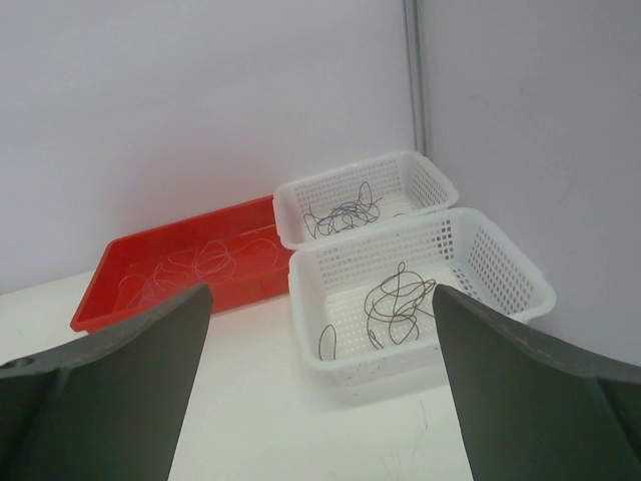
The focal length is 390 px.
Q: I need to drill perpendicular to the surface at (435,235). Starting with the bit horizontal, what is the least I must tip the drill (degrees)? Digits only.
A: 11
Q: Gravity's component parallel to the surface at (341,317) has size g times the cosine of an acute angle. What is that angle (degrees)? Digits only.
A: 89
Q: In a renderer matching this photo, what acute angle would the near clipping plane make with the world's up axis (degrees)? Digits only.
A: 36
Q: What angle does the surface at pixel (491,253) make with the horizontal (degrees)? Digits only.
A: 78
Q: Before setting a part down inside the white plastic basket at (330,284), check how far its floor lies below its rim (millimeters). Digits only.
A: 102
